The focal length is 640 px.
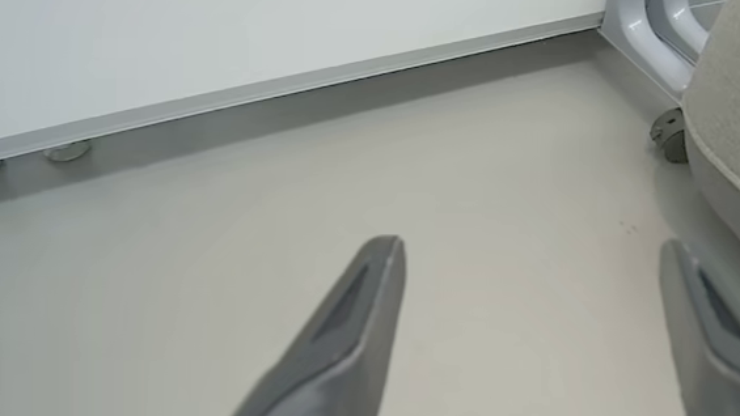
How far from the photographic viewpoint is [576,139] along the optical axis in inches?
26.65

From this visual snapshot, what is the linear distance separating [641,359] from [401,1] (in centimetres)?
39.2

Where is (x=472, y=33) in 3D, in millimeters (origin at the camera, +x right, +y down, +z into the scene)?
(107, -184, 667)

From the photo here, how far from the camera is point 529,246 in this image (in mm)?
582

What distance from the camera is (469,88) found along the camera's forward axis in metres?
0.74

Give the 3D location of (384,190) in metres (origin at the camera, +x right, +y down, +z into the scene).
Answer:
(0.016, -0.018, 0.637)

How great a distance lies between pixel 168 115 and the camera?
61.5cm

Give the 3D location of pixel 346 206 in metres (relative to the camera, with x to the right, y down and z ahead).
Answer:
(-0.019, -0.002, 0.625)

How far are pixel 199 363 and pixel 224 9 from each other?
0.933 ft

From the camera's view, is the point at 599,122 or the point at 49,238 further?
the point at 599,122

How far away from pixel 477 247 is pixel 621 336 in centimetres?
15.2

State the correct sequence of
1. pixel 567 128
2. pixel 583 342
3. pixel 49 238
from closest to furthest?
1. pixel 583 342
2. pixel 49 238
3. pixel 567 128

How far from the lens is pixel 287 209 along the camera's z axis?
0.62m

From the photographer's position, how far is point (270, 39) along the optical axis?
1.960 feet

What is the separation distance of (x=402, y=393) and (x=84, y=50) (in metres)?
0.36

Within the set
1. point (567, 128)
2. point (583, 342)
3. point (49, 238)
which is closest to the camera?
point (583, 342)

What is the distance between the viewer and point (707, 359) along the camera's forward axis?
75mm

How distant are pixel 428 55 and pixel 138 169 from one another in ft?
0.99

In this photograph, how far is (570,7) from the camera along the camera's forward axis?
27.12 inches

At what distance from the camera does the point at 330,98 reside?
0.73 meters

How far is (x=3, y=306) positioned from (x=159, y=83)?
0.21 metres

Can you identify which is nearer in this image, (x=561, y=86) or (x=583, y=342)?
(x=583, y=342)

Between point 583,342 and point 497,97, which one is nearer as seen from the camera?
point 583,342
